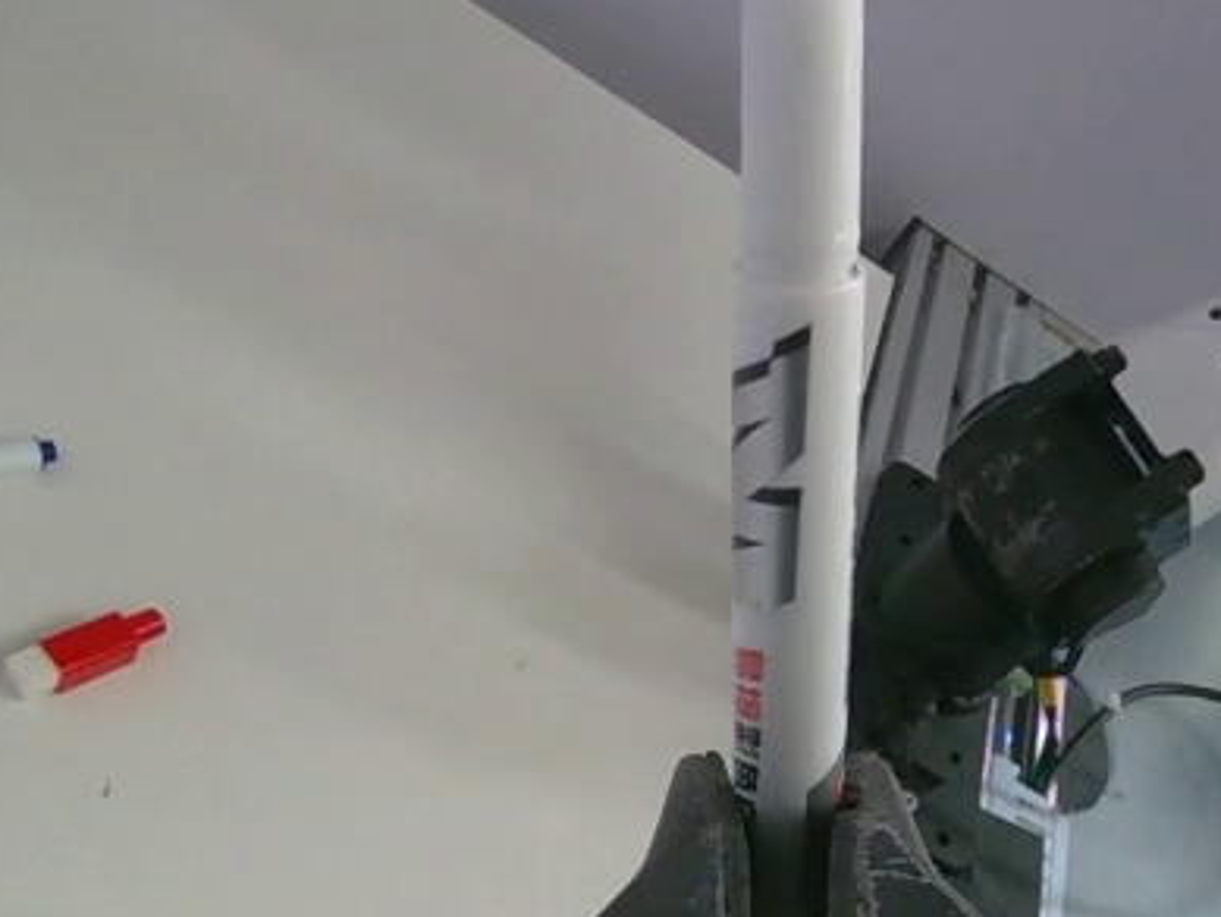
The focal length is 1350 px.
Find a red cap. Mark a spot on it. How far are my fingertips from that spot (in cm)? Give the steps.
Where the fingertips would meet: pixel (799, 788), depth ~ 14.9 cm
Red cap: pixel (89, 651), depth ~ 37.5 cm
Ahead = object depth - fingertip depth = 37.5 - 14.9 = 22.6 cm
Right of the fingertips ~ -20.1 cm
Down from the fingertips ~ -1.1 cm
Straight-line distance = sqrt(ahead**2 + right**2 + down**2) = sqrt(22.6**2 + (-20.1)**2 + (-1.1)**2) = 30.3 cm
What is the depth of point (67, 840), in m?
0.355
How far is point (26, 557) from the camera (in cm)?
39.1
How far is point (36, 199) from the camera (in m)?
0.461
